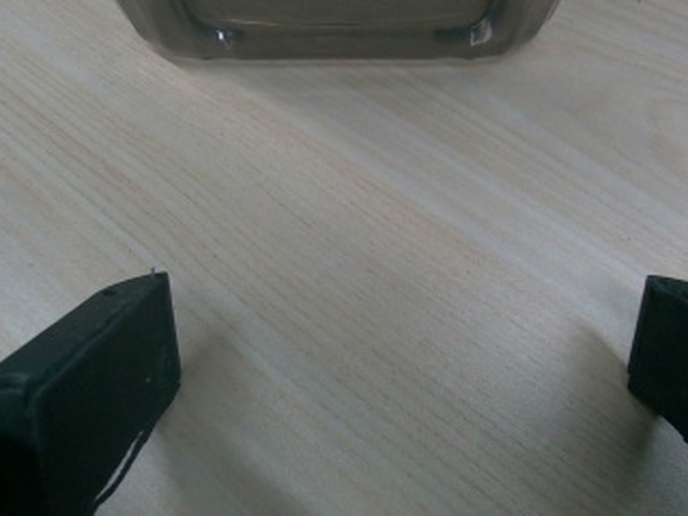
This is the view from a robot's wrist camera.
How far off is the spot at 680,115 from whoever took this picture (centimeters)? Estimated at 12.6 cm.
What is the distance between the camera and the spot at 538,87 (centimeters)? That's 13.2 cm.
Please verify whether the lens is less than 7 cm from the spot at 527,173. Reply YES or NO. NO
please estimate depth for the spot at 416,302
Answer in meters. 0.105 m or so.
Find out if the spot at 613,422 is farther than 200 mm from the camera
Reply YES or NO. NO
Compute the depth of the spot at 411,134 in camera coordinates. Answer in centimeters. Looks like 12.6 cm.
